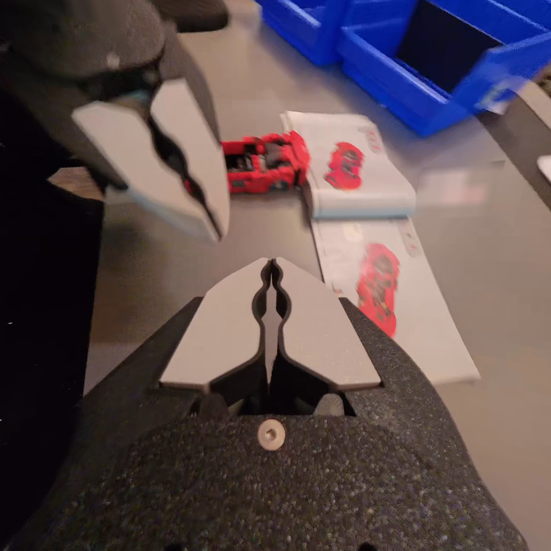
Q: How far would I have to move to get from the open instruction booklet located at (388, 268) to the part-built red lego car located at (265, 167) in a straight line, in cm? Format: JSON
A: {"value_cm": 18.5}
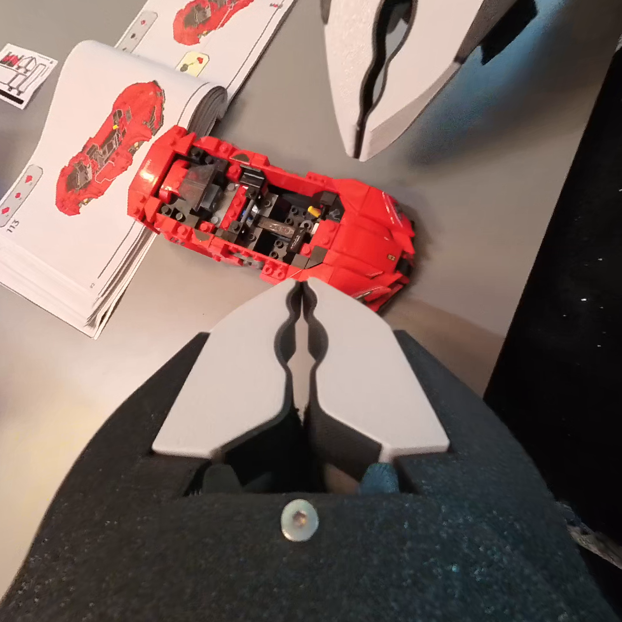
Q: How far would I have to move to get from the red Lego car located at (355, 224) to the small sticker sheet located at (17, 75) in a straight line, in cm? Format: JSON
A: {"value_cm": 33.3}
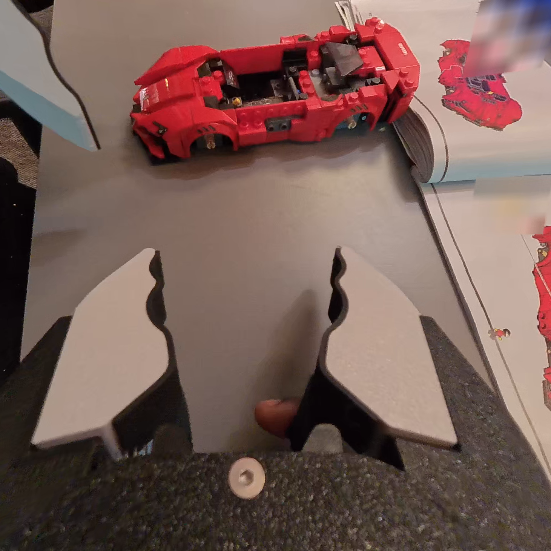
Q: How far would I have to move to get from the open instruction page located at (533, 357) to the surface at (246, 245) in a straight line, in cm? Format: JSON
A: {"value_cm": 15.1}
